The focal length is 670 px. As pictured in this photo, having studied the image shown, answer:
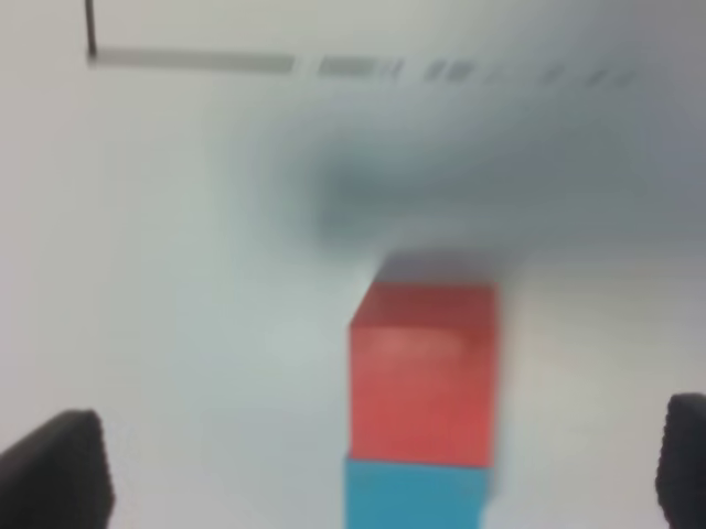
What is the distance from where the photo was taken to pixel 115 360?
0.800ft

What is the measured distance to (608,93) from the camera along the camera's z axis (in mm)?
195

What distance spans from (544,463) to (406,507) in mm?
59

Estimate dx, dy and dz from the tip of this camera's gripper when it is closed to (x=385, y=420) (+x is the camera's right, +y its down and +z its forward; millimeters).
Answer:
(6, 15, 72)

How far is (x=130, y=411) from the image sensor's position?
24.9 centimetres

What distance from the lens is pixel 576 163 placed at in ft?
0.662

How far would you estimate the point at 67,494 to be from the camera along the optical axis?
10.6 centimetres

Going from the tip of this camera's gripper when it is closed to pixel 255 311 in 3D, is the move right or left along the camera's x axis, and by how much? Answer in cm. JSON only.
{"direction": "left", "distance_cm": 3.7}

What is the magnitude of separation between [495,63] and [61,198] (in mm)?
150

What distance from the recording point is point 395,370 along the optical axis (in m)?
0.188

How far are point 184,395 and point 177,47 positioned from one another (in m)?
0.120

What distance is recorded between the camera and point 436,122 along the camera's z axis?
0.673ft

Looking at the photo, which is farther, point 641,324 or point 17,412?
point 17,412

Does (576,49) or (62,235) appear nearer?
(576,49)

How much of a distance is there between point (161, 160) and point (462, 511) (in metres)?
0.144

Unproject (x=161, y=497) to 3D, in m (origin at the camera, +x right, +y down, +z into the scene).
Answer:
(-0.074, 0.089, 0.258)

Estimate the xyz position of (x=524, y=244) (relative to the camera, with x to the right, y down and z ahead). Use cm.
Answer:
(5.3, -0.7, 21.1)

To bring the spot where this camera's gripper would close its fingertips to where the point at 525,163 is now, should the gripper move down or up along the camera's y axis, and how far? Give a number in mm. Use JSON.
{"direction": "up", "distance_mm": 61}

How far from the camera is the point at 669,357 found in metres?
0.214

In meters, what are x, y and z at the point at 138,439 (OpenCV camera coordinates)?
(-0.081, 0.065, 0.252)

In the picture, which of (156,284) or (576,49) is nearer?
(576,49)

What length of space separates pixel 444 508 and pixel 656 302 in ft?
0.298

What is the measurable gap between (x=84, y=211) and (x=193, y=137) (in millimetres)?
48

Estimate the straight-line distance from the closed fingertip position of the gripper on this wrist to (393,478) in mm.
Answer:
83

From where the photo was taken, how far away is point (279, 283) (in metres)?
0.230
